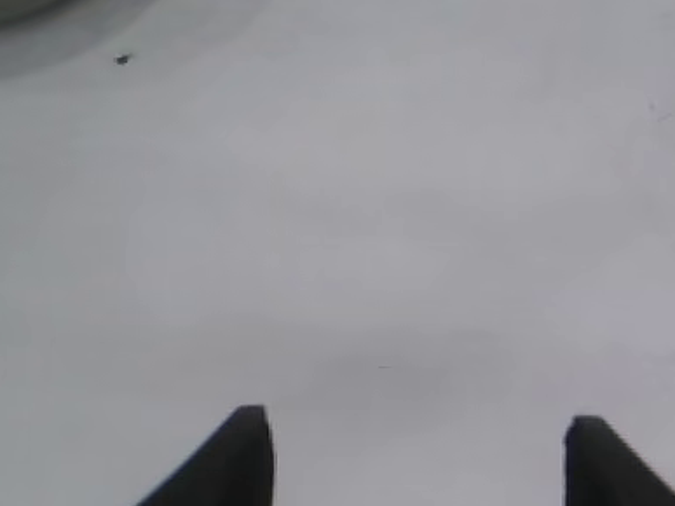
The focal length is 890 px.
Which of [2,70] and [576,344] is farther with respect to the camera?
[2,70]

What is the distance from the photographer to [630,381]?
0.318 m

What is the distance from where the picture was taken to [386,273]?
34.8 centimetres

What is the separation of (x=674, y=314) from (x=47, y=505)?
9.18 inches

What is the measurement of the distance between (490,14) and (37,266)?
22.1 cm

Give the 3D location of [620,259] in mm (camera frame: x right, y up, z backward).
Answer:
(110, -2, -340)

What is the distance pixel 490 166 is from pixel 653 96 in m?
0.079

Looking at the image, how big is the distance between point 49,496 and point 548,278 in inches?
7.66

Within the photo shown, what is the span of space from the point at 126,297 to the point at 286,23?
0.482 ft

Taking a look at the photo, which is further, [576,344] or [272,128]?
[272,128]

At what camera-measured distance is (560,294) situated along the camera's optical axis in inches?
13.23

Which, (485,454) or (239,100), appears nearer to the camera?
(485,454)

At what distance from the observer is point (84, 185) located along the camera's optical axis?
1.255 ft

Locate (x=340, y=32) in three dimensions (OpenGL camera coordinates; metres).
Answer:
(0.002, 0.100, -0.407)

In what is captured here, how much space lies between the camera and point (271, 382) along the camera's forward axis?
1.093 feet

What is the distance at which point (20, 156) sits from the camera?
39.4 cm

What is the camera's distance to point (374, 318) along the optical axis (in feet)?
1.115

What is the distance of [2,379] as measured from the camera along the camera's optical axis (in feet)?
1.135

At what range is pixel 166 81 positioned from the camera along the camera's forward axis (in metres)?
0.405

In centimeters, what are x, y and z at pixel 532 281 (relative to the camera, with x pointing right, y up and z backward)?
(7.5, -1.1, -33.9)

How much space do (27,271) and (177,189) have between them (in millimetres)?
65
